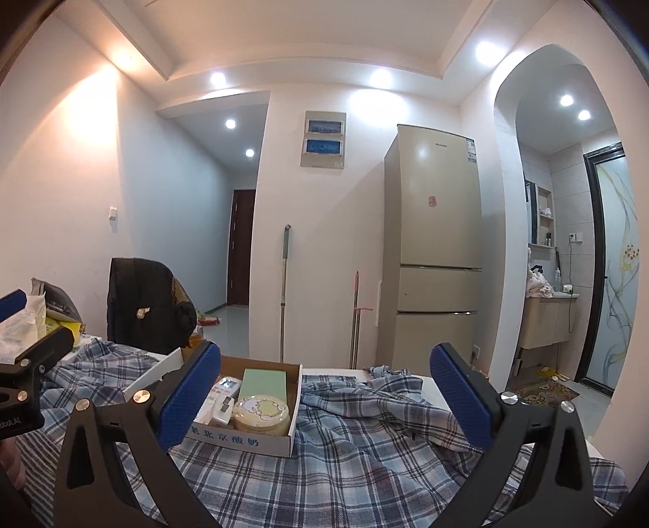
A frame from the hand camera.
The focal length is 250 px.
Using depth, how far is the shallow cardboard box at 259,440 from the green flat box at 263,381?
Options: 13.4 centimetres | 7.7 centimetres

13.4 centimetres

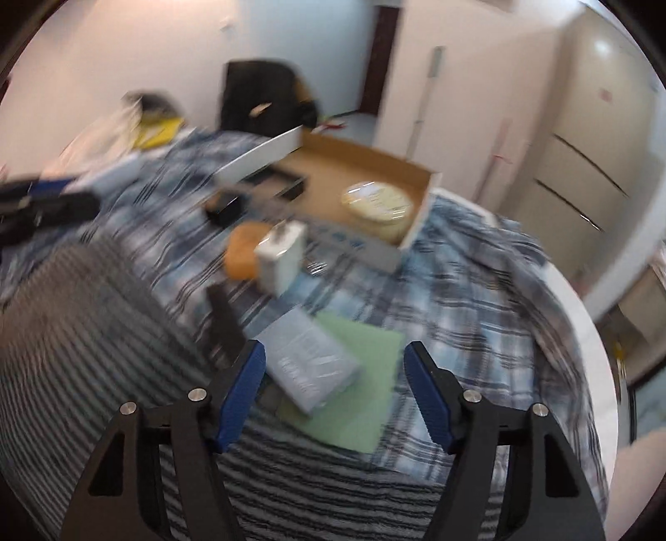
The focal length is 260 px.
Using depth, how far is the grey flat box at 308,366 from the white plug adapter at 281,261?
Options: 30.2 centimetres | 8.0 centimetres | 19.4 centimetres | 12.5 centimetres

8.0 centimetres

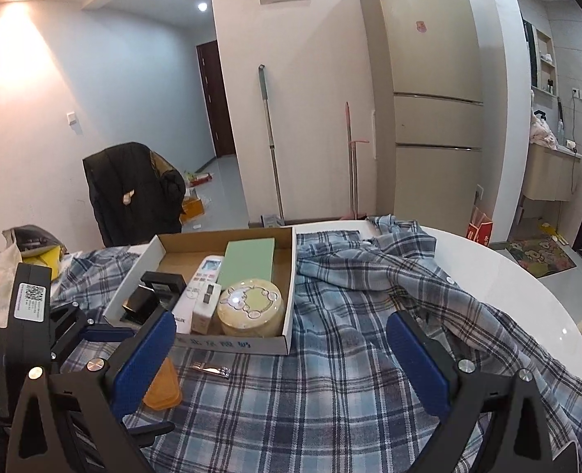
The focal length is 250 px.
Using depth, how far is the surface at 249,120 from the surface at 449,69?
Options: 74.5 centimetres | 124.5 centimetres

124.5 centimetres

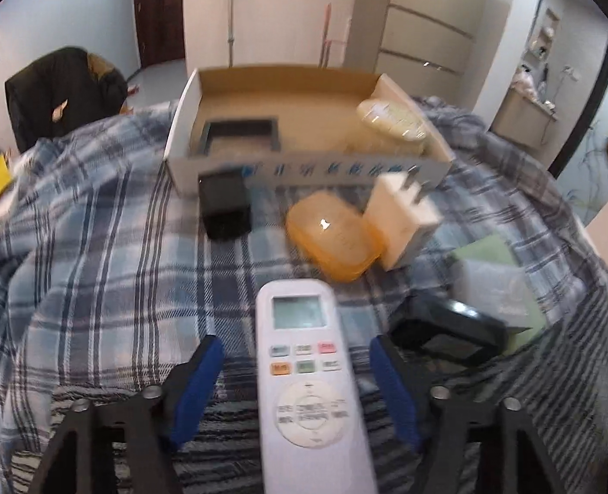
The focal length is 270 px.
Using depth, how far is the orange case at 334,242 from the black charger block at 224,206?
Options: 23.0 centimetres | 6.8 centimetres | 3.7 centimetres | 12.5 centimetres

6.8 centimetres

